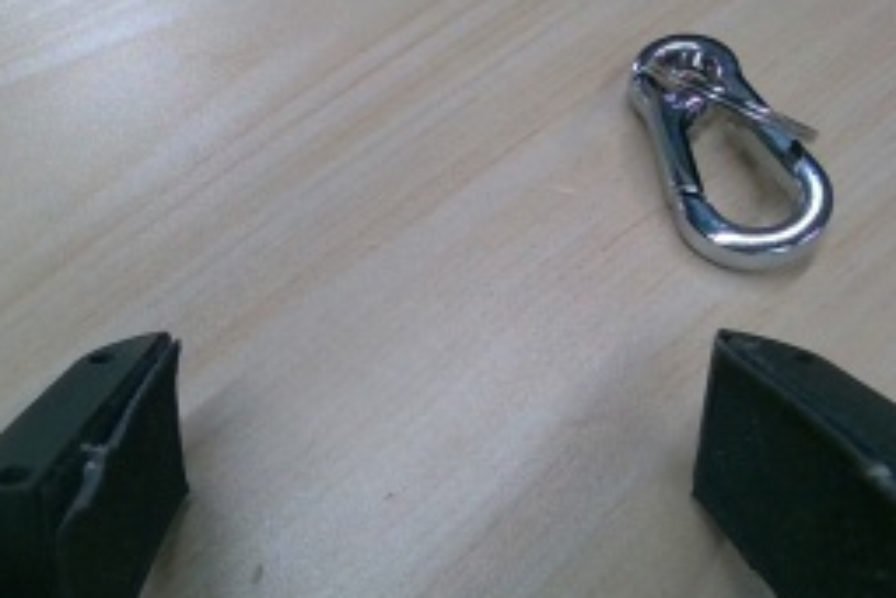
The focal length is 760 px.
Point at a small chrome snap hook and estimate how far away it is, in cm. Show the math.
Location: (691, 82)
Edges: (663, 174), (800, 123)
Size in pixels = √((800 - 663)² + (174 - 123)²) = 146 px
Actual size ≈ 2.5 cm
Depth = focal length × actual size / size in pixels = 760 × 2.5 / 146 = 13.0 cm
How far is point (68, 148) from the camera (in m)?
0.14
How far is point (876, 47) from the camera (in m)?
0.15
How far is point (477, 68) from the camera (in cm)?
14.7
